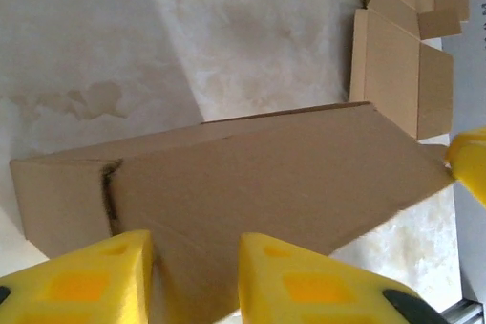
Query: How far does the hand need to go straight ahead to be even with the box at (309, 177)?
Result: 5.3 cm
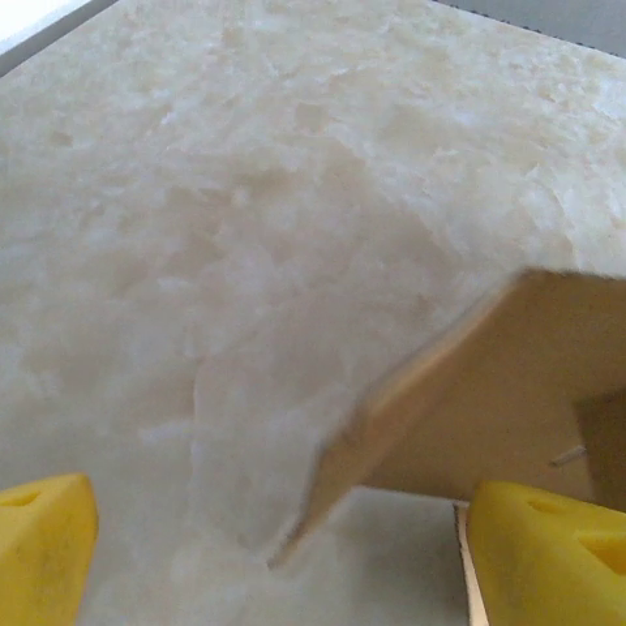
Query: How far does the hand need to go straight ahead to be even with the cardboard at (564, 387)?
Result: 3.3 cm
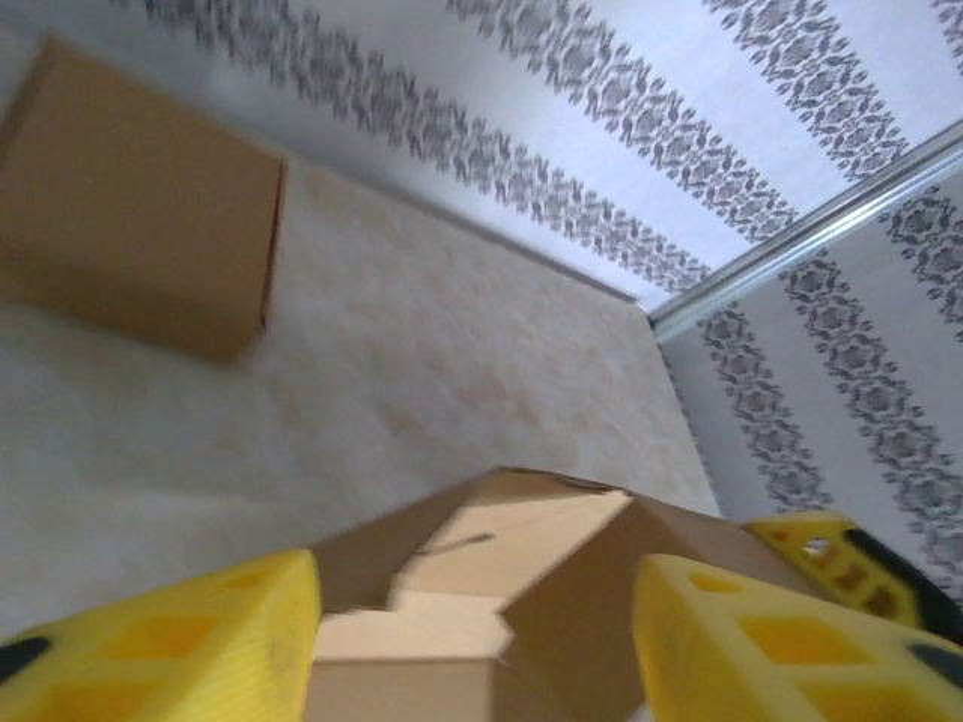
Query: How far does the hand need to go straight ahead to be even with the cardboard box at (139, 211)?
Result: 26.4 cm
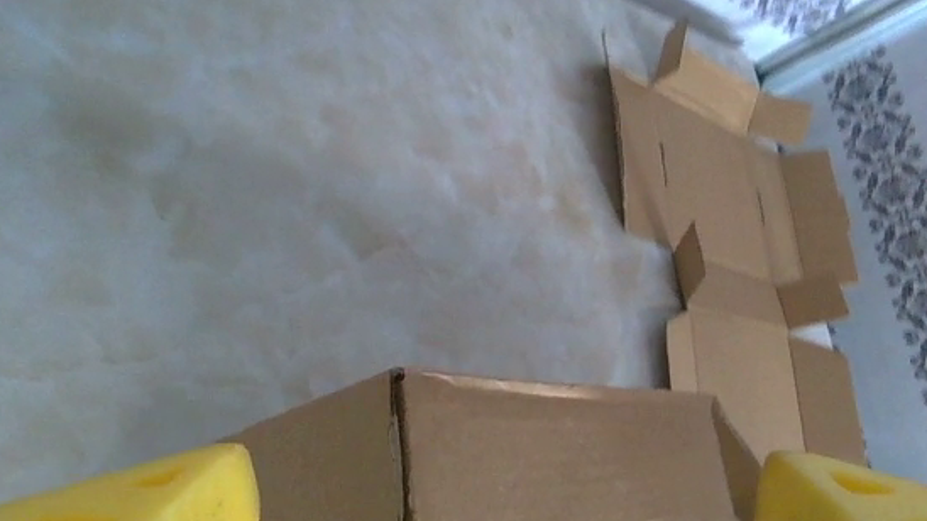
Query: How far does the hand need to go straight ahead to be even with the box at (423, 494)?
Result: 3.0 cm
